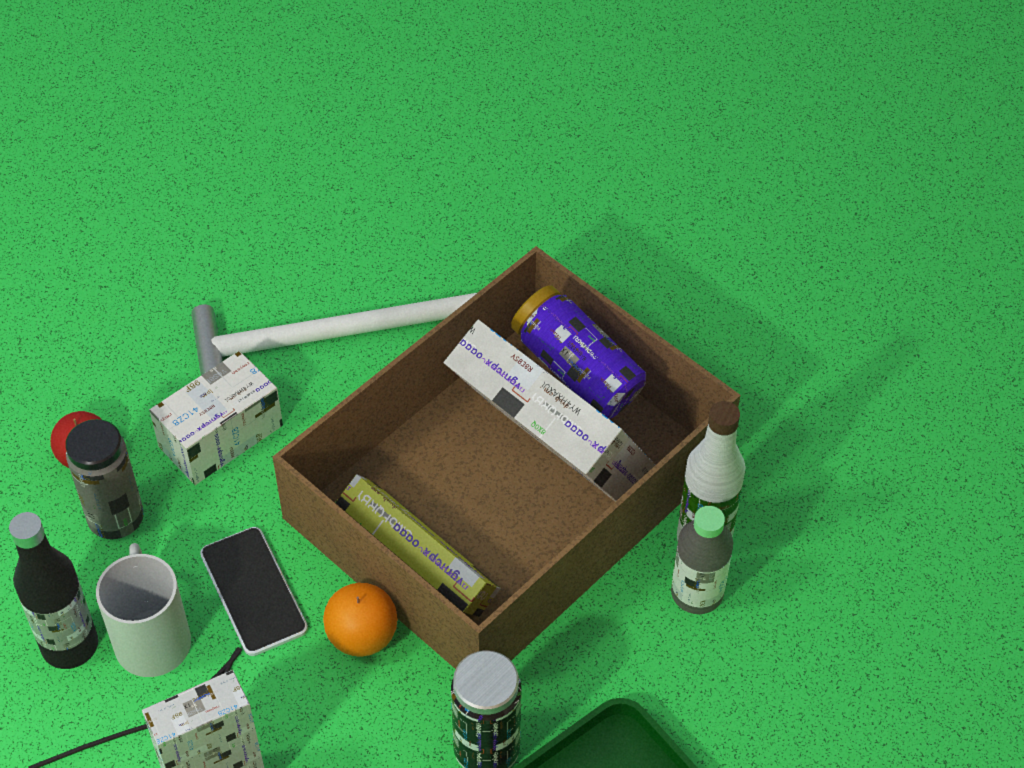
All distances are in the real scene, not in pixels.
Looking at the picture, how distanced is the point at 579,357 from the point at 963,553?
46.7 centimetres

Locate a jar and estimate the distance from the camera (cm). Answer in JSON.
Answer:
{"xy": [486, 711], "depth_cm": 178.6}

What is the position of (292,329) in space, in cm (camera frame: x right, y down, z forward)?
(-25.4, -6.3, 220.2)

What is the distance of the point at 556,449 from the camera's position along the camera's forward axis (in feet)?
6.426

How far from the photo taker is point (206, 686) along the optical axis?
5.754 ft

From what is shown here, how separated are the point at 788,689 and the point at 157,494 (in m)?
0.715

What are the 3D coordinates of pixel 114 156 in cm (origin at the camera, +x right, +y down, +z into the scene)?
(-50.0, -28.6, 239.5)

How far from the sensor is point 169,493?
6.882 ft

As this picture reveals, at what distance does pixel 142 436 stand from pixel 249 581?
9.30 inches

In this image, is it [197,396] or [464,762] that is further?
[197,396]

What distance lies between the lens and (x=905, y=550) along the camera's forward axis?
2.060 metres

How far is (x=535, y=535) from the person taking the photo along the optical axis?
81.30 inches

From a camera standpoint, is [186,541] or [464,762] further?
[186,541]

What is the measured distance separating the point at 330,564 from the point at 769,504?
48.4 centimetres

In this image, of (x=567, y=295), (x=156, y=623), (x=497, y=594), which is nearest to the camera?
(x=156, y=623)

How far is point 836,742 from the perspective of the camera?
1.926 meters

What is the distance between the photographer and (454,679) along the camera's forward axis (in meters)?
1.800

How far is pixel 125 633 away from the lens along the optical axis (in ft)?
6.208
